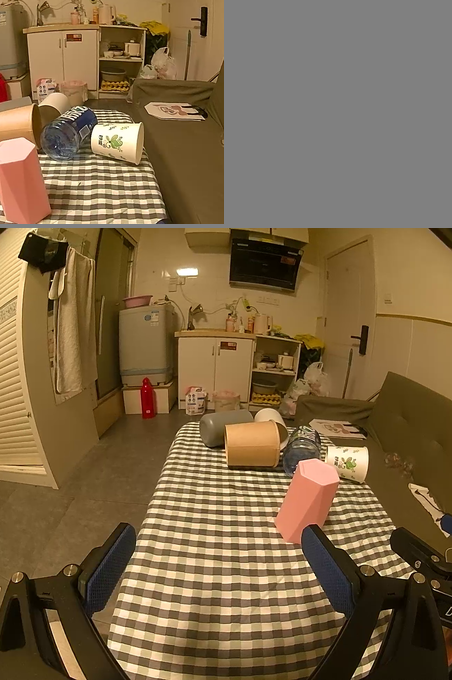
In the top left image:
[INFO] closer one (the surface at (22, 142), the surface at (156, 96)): the surface at (22, 142)
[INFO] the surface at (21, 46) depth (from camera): 1915 millimeters
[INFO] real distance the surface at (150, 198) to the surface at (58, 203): 131 millimeters
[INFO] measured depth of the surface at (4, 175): 175 millimeters
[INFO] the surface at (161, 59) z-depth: 2122 millimeters
